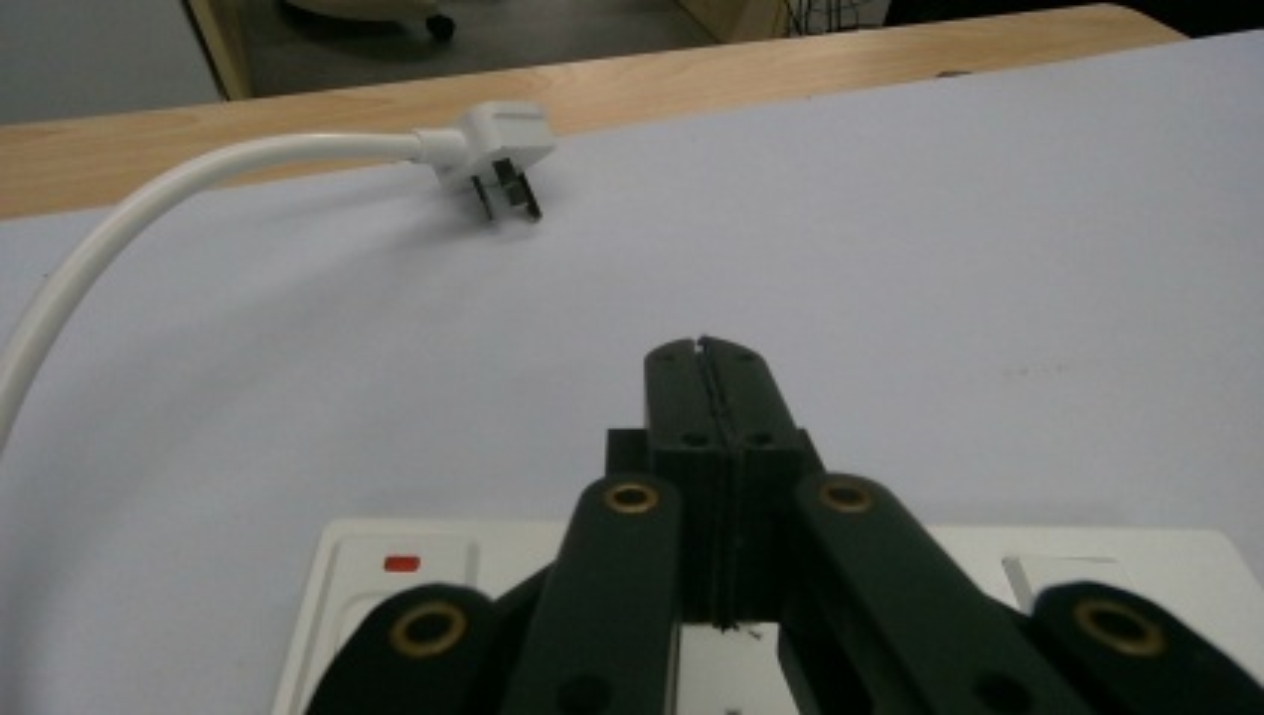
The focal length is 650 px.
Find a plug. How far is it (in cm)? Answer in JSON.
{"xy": [481, 153], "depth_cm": 21.2}
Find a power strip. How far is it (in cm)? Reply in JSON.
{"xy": [380, 555], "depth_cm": 13.0}
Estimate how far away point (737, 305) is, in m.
0.225
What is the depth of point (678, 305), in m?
0.222
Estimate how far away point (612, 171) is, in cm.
26.6
